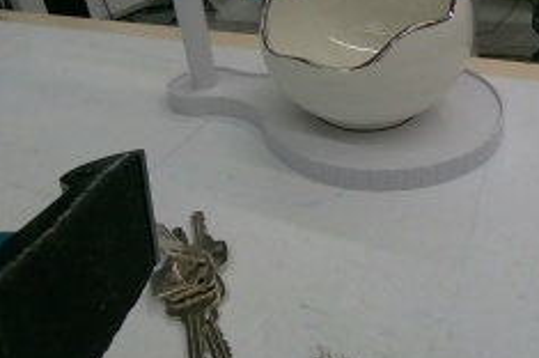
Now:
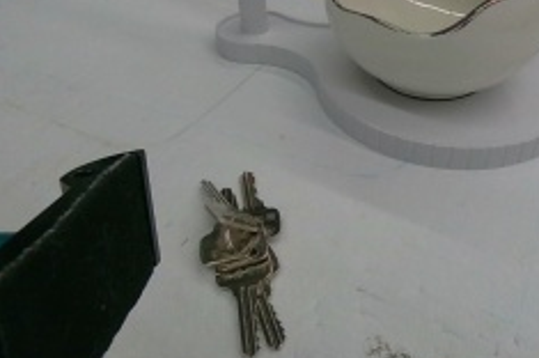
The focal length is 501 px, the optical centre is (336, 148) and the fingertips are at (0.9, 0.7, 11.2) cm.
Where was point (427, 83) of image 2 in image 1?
[360, 115]
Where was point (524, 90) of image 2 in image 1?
[451, 114]
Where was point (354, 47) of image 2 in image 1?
[290, 88]
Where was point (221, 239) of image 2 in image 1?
[170, 273]
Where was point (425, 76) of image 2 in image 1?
[357, 109]
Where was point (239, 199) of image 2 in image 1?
[189, 236]
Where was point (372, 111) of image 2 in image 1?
[313, 145]
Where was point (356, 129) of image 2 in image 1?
[299, 163]
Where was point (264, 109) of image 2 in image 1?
[214, 154]
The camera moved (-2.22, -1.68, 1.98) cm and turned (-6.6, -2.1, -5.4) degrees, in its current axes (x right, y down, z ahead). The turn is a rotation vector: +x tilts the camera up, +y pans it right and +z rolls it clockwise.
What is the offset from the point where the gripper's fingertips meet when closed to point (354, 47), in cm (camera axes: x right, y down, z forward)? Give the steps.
Match in image 1: (290, 88)
Lens distortion: small
Without the rotation = (290, 88) rotated by (6.6, 2.1, 5.4) degrees = (316, 25)
Shift in x = 316 - 354 = -38 px
Pixels from centre = 316 - 336 = -20 px
Depth = (focal length * move right - pixels from centre * move ahead) / shift = (501 * (-2.22) - (-20) * 1.98) / (-38) = (-1112.22 - (-39.6)) / (-38) = -1072.62 / (-38) = 28.2 cm
Right of the camera = (x - centre x) * depth / focal length = (354 - 336) * 28.2 / 501 = 1.0 cm
Down from the camera = (y - centre y) * depth / focal length = (47 - 148) * 28.2 / 501 = -5.7 cm
From the fingertips = (right, down, depth) - fingertips = (1.0, -5.7, 28.2) - (0.9, 0.7, 11.2) = (0.1, -6.4, 17.0) cm
If I closed now, would that point be between the fingertips? no
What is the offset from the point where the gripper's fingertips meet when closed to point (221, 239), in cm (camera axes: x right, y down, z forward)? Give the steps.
Match in image 1: (170, 273)
Lens distortion: small
Without the rotation = (170, 273) rotated by (6.6, 2.1, 5.4) degrees = (185, 197)
Shift in y = 197 - 239 = -42 px
Pixels from centre = 197 - 148 = 49 px
Depth = (focal length * move down - pixels from centre * move ahead) / shift = (501 * (-1.68) - 49 * 1.98) / (-42) = (-841.68 - 97.02) / (-42) = -938.7 / (-42) = 22.4 cm
Right of the camera = (x - centre x) * depth / focal length = (221 - 336) * 22.4 / 501 = -5.1 cm
Down from the camera = (y - centre y) * depth / focal length = (239 - 148) * 22.4 / 501 = 4.1 cm
From the fingertips = (right, down, depth) - fingertips = (-5.1, 4.1, 22.4) - (0.9, 0.7, 11.2) = (-6.0, 3.4, 11.2) cm
If I closed now, would that point be between the fingertips? no
